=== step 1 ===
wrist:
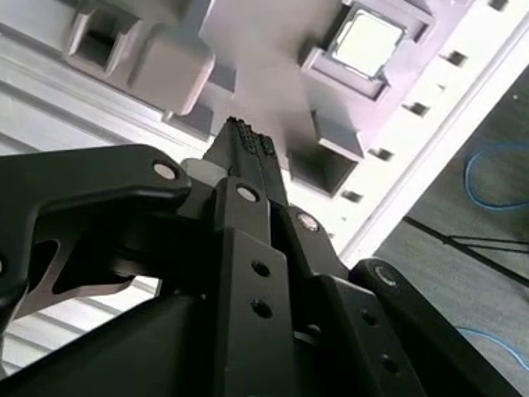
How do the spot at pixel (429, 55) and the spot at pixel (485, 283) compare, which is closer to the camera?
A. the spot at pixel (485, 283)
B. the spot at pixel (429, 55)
B
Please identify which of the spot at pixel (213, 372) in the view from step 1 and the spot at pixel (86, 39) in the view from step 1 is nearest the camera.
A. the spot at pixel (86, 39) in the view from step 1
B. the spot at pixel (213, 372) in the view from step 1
B
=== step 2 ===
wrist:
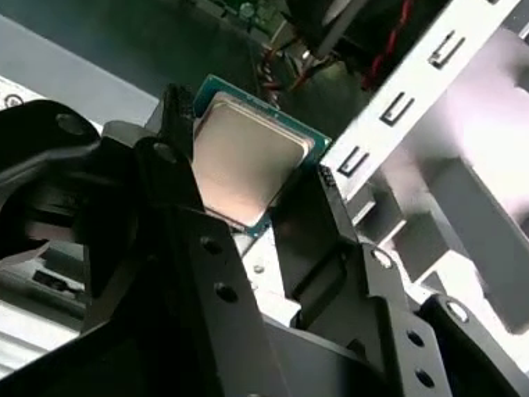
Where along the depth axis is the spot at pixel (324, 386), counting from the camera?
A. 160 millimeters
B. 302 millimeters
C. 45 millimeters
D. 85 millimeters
D
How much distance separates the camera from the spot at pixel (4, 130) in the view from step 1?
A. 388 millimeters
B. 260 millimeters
A
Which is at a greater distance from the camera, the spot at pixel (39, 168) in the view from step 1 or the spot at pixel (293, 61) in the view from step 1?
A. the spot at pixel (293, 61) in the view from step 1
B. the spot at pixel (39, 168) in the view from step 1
A
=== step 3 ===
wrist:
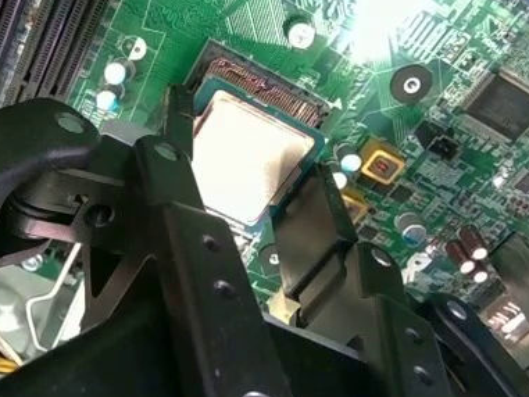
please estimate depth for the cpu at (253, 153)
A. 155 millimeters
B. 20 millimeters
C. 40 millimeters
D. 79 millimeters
A
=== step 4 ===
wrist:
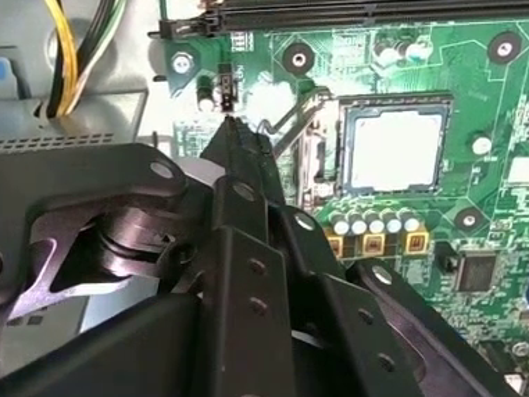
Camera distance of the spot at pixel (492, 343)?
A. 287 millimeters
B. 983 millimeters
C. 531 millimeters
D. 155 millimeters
A
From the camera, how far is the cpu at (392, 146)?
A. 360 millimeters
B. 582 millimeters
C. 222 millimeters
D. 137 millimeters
C
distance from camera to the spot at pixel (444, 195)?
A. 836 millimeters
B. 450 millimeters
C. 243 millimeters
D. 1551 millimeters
C
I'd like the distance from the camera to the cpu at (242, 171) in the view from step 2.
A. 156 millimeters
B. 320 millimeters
A
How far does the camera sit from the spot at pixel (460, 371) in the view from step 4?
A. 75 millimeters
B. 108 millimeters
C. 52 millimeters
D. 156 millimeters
B
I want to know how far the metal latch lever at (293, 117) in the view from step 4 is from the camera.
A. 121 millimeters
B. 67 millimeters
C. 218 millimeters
C
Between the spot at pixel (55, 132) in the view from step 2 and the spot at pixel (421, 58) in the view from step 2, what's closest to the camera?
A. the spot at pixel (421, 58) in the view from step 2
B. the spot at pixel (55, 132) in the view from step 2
B
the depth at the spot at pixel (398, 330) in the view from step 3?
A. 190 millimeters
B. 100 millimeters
B
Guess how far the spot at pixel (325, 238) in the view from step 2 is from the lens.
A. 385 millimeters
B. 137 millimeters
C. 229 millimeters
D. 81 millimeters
B
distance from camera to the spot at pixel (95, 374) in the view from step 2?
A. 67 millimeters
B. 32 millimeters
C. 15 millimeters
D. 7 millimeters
A
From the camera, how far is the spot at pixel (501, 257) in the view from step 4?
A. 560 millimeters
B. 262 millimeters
B
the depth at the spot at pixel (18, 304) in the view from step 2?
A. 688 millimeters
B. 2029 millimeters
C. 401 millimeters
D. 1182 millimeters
C
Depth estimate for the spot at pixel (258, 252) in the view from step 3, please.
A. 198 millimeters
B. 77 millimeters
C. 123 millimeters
A
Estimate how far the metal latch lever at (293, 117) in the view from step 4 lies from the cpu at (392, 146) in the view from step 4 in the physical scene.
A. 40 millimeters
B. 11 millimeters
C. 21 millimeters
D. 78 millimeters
A
